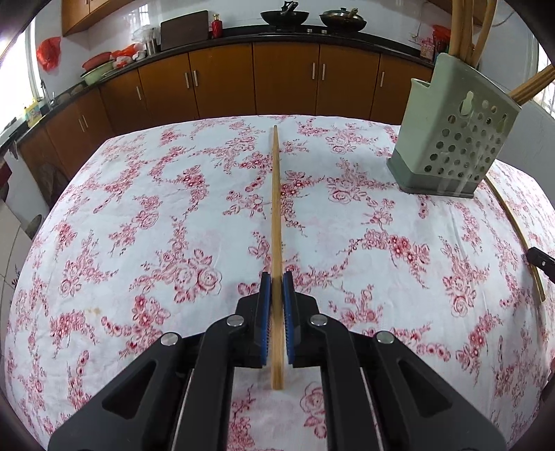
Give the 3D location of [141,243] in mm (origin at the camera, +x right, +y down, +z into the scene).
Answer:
(-104, 14, 141)

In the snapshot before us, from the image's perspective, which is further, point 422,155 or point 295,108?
point 295,108

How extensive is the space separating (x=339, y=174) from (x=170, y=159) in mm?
182

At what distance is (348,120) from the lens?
26.8 centimetres

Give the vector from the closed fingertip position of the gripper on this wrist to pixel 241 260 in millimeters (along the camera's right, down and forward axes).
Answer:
(-22, -12, 4)

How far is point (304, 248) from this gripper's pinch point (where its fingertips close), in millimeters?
28

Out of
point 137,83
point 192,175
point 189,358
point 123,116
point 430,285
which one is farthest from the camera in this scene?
point 123,116

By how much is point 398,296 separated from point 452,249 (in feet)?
0.257

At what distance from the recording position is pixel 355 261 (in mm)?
133

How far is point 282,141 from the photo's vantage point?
22.5cm

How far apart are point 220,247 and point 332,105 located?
129.3cm

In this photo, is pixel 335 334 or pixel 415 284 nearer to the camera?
pixel 335 334

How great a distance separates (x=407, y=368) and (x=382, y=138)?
0.268 m

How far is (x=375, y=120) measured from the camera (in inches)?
46.38

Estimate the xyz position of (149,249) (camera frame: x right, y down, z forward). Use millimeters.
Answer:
(-95, 18, 138)

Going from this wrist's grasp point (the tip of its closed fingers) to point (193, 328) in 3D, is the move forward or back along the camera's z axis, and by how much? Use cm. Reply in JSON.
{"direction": "back", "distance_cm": 2.5}

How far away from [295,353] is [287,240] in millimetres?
89

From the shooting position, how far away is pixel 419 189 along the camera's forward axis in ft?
0.580

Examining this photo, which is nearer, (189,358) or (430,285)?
(189,358)

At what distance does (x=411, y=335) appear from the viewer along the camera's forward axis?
3.89 inches

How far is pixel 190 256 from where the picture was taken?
0.446ft

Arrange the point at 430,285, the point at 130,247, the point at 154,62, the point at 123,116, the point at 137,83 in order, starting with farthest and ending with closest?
the point at 123,116, the point at 137,83, the point at 154,62, the point at 130,247, the point at 430,285

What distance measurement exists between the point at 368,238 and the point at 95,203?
268 mm

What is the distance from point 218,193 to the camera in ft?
0.572

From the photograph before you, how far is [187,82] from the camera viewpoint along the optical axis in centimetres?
97.5

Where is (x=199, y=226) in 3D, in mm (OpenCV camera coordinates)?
(-58, 0, 153)

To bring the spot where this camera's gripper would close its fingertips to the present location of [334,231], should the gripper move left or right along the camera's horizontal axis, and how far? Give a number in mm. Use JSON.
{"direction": "right", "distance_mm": 41}
